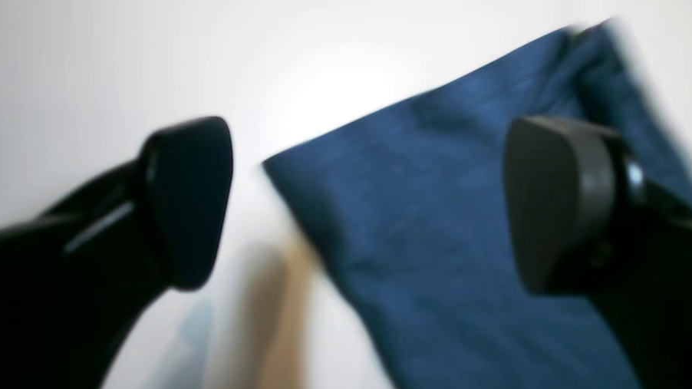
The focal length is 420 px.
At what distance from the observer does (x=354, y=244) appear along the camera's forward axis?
222mm

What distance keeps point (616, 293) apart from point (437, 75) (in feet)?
0.684

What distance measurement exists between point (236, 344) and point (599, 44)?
33.4 cm

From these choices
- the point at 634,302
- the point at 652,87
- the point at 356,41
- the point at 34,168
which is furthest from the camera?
the point at 652,87

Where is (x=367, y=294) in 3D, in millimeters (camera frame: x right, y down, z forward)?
(11, 51, 220)

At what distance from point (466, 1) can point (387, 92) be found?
9.8 centimetres

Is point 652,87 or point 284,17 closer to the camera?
point 284,17

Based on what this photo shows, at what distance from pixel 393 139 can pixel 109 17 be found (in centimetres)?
15.4

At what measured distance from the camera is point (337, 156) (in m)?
0.226

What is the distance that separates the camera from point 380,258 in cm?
22.6

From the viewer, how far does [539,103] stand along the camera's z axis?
28.1 centimetres

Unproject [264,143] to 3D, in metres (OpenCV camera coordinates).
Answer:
(-0.041, -0.026, 0.215)

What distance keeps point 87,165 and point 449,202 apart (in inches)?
7.21

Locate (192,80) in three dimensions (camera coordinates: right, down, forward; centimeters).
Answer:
(-7.6, -5.7, 20.8)

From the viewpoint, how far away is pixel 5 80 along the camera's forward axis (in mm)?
183

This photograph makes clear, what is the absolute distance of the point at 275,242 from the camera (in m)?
0.210

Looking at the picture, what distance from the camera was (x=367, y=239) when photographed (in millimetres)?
225

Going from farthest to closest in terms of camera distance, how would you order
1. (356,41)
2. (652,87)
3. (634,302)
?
(652,87) → (356,41) → (634,302)

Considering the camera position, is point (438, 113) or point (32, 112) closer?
point (32, 112)

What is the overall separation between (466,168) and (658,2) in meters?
0.283

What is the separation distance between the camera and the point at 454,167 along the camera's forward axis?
24.8 centimetres

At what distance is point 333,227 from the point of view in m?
0.220

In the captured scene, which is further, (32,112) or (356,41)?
(356,41)
